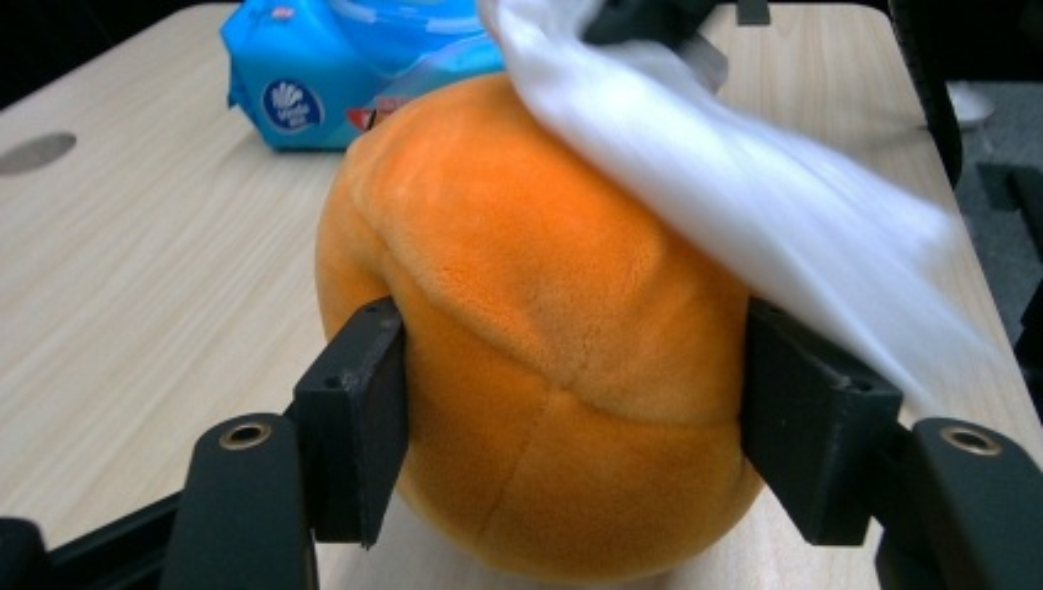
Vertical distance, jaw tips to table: 7.0 centimeters
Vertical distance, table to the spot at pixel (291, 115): 2.8 centimeters
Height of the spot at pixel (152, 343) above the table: 0.0 centimeters
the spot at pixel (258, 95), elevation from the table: 3.8 centimeters
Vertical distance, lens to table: 15.9 centimeters
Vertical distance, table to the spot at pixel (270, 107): 3.2 centimeters
